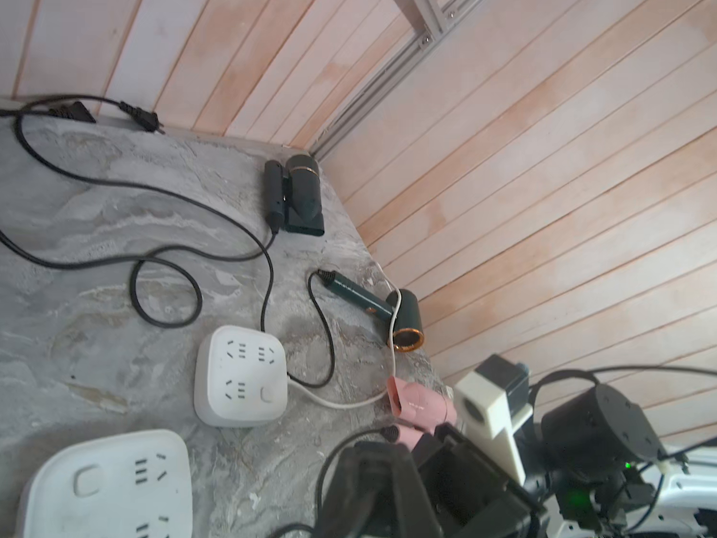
which is deeper the pink dryer at (418, 404) or the strip at (108, 493)
The pink dryer.

For this image, determine the depth of the surface at (375, 58).
67.3cm.

Work out which of the surface at (198, 119) and the surface at (591, 418) is closer to the camera.
The surface at (591, 418).

I'd like to know how much farther the surface at (413, 344) is than the surface at (121, 411) from where the camera is.
37.2cm.

